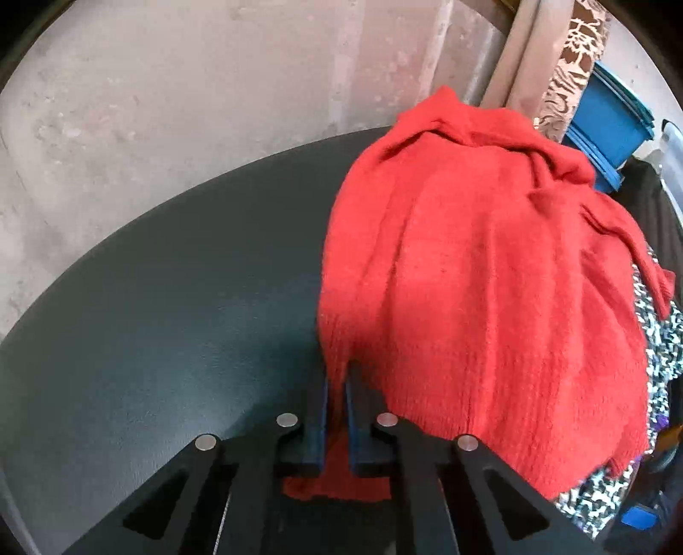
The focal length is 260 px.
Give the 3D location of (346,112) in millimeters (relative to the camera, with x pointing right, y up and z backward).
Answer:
(12, 238, -287)

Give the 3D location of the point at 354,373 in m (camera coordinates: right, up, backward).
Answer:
(0.007, -0.035, -0.111)

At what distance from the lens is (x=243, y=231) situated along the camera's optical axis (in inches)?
6.60

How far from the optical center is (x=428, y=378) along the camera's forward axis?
11.1 cm

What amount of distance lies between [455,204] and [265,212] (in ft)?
0.44

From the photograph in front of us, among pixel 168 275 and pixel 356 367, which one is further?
pixel 168 275

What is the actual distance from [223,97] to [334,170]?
0.14 m

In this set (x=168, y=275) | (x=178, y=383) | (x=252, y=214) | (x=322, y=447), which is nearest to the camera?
(x=322, y=447)

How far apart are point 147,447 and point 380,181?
234 mm

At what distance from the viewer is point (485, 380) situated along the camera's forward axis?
0.334 feet

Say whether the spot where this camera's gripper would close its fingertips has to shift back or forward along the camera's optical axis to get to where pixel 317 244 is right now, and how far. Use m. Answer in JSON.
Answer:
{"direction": "forward", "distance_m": 0.036}

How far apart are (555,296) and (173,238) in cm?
24.7

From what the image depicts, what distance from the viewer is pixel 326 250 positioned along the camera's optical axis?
15.3 centimetres

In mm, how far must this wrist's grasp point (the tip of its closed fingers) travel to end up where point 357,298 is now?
34

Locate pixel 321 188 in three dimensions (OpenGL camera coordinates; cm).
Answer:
(-1.3, 8.4, -19.8)

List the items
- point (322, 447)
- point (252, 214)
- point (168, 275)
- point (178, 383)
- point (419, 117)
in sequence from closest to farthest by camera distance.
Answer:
point (322, 447), point (178, 383), point (168, 275), point (252, 214), point (419, 117)

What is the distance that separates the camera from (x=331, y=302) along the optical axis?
0.449ft

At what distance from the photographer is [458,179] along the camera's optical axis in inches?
6.79

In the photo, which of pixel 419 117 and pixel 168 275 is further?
pixel 419 117

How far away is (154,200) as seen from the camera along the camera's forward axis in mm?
217

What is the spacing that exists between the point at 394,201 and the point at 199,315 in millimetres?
147

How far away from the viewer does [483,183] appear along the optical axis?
168mm

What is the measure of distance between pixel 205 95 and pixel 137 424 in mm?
264

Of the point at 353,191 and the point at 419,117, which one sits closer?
the point at 353,191

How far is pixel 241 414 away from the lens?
4.47 inches

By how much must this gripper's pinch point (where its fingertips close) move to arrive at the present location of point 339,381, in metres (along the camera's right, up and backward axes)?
(0.001, -0.007, 0.013)

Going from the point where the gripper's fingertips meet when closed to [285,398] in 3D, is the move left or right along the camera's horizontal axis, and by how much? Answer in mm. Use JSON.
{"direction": "left", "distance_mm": 25}
